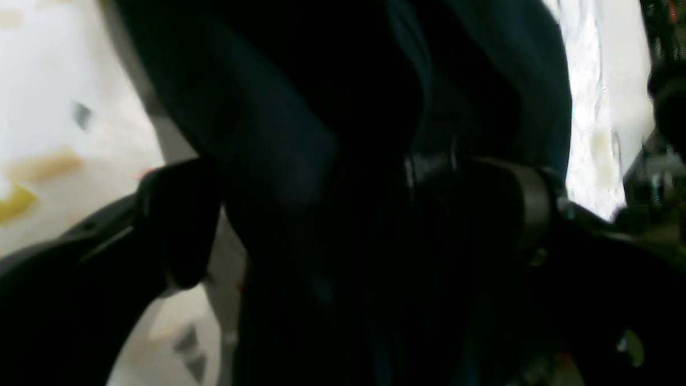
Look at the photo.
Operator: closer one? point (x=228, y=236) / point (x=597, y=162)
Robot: The closer one is point (x=228, y=236).
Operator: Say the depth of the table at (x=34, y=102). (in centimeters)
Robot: Close to 8.4 cm.
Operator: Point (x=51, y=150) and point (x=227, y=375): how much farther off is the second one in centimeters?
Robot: I'd say 2.6 cm.
